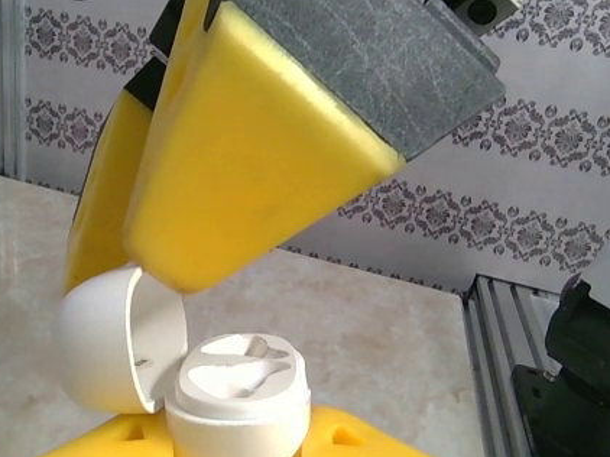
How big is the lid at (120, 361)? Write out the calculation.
Actual span ≈ 2.0 cm
Opposite edges: (120, 269), (120, 412)
Apparent span = 412 − 269 = 143 px
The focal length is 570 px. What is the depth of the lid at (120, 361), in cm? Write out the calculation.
Distance = focal length × actual span ÷ apparent span = 570 × 2.0 ÷ 143 = 8.0 cm
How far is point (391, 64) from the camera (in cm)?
8.9
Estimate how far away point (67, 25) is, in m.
0.810
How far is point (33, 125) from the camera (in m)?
0.887
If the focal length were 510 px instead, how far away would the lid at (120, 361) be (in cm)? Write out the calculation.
Distance = focal length × actual span ÷ apparent span = 510 × 2.0 ÷ 143 = 7.1 cm
